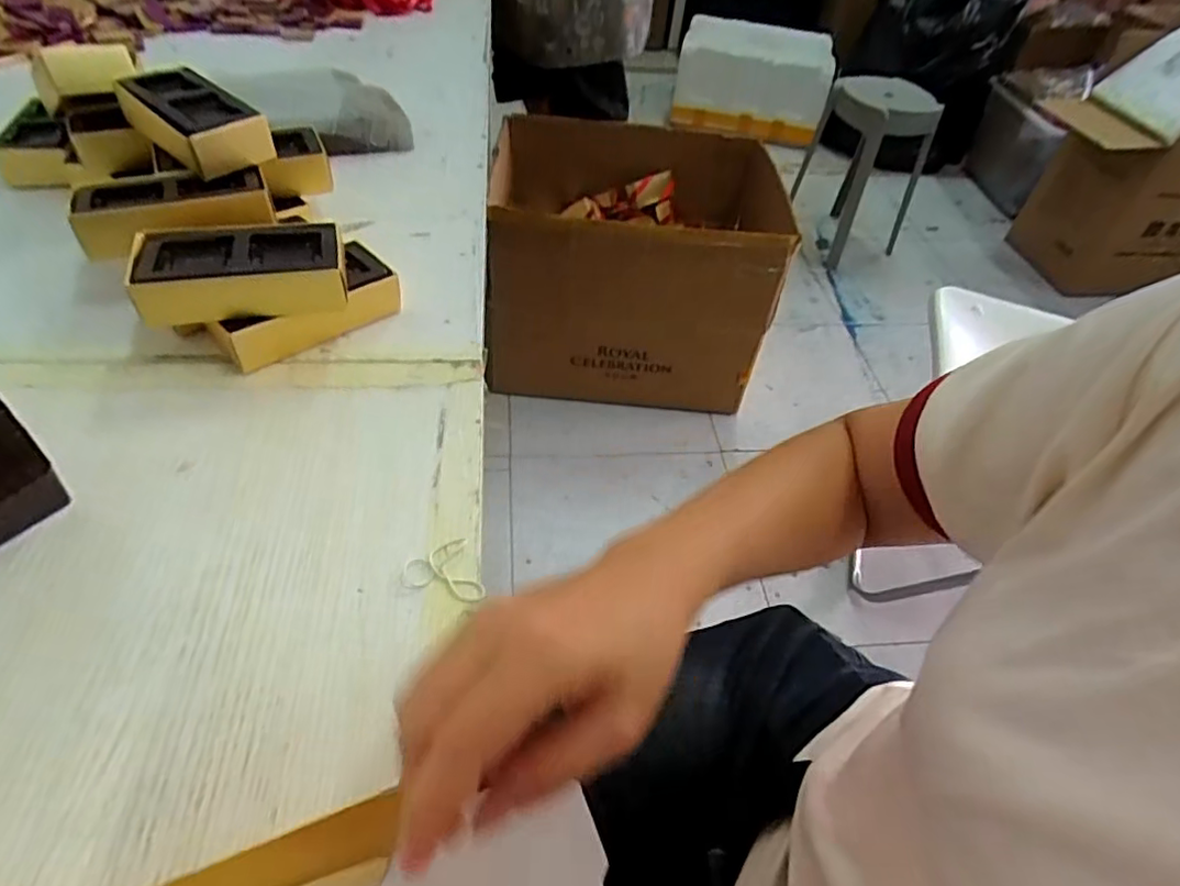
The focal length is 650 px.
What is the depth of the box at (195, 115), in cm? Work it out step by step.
Endpoints: (129, 76), (262, 164)
Real span ≈ 11.3 cm
Span in the image = √((262 - 129)² + (164 - 76)²) = 159 px
Distance from the camera = focal length × real span / span in the image = 650 × 11.3 / 159 = 46.2 cm
